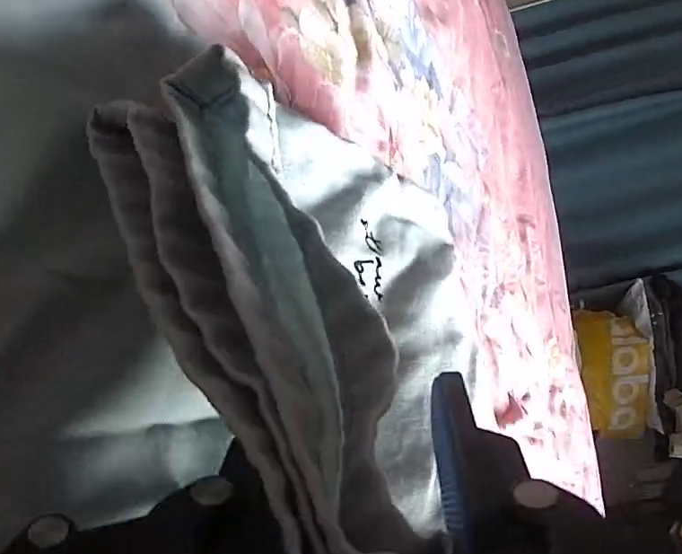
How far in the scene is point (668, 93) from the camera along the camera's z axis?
2112 millimetres

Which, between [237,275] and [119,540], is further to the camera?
[237,275]

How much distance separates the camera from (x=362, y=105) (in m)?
0.303

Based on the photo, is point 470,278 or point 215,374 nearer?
point 215,374

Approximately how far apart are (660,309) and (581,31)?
1.592m

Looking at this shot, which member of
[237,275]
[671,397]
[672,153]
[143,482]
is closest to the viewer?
[237,275]

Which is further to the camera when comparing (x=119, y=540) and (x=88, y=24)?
(x=88, y=24)

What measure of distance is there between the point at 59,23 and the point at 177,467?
11.1 centimetres

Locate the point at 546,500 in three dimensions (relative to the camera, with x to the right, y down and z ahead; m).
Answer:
(0.032, 0.036, 0.078)

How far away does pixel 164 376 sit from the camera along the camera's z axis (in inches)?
5.04

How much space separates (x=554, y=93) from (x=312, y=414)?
2.752m

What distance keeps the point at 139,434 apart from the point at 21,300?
0.041 m

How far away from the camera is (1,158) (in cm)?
9.9

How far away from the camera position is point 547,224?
0.868 metres

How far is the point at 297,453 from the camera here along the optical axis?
9.0 cm

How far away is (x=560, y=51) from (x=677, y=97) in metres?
0.689

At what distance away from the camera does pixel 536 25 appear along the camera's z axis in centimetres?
264.3

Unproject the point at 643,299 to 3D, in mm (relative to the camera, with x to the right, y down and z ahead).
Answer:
(1087, 92, 1769)

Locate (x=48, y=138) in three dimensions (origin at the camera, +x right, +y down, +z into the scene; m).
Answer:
(-0.067, -0.030, 0.109)

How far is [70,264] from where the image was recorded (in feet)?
0.370

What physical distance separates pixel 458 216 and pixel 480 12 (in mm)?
423

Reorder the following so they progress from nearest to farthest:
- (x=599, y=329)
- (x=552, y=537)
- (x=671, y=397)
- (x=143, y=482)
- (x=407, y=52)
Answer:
(x=552, y=537) < (x=143, y=482) < (x=407, y=52) < (x=671, y=397) < (x=599, y=329)

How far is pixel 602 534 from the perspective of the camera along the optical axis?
0.221 feet
